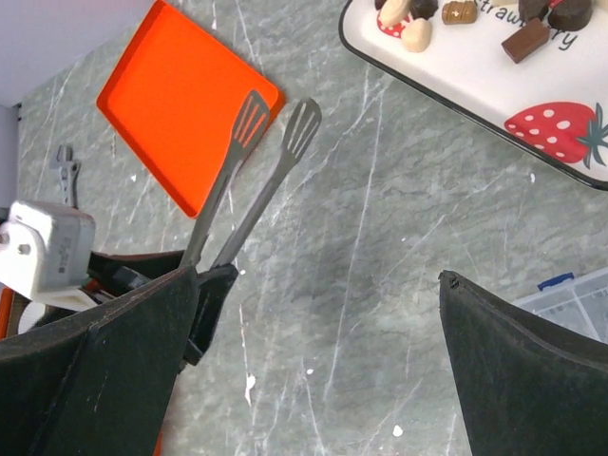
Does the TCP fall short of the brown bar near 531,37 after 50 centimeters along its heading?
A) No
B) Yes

A)

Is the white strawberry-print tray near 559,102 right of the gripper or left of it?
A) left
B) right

B)

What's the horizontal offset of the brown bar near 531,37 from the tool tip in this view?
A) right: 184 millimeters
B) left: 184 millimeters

A)

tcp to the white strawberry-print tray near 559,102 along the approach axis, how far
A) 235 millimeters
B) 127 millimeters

A)

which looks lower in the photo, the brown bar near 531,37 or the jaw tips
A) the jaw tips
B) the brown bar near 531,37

A)

